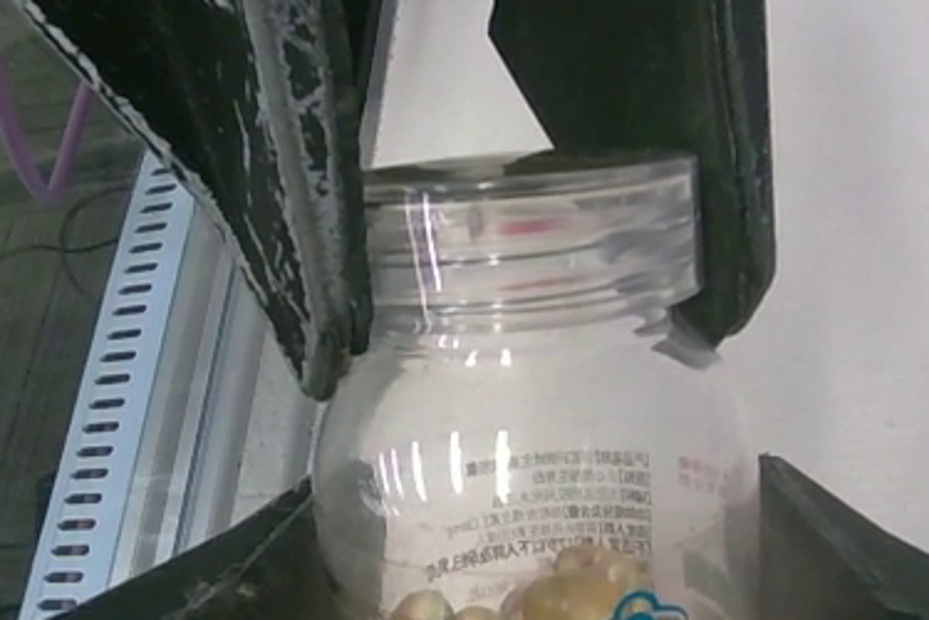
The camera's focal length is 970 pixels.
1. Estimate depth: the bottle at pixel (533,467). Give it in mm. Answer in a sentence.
Along the camera's viewing axis, the bottle at pixel (533,467) is 94 mm out.
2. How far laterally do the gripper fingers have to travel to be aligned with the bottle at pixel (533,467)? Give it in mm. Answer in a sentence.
The horizontal offset in the image from the tool tip to the bottle at pixel (533,467) is 2 mm left.
